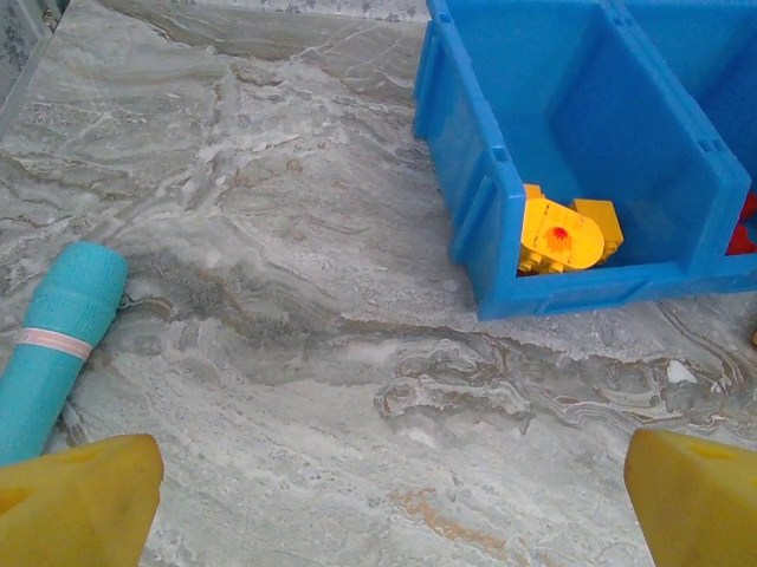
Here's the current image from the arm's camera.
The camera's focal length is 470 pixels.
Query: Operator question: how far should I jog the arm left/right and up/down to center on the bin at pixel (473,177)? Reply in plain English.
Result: Move the gripper 53 mm to the right and 6 mm up.
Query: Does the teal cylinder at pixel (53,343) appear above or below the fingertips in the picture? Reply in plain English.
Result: In the picture, the teal cylinder at pixel (53,343) is above the fingertips.
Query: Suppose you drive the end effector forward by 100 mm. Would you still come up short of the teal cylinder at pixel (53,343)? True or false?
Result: true
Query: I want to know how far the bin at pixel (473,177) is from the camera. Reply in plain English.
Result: 295 mm.
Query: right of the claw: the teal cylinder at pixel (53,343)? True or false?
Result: false
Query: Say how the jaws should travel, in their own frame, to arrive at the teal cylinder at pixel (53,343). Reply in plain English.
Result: In gripper coordinates, the offset from the fingertips to the teal cylinder at pixel (53,343) is 189 mm to the left, 70 mm down and 148 mm forward.
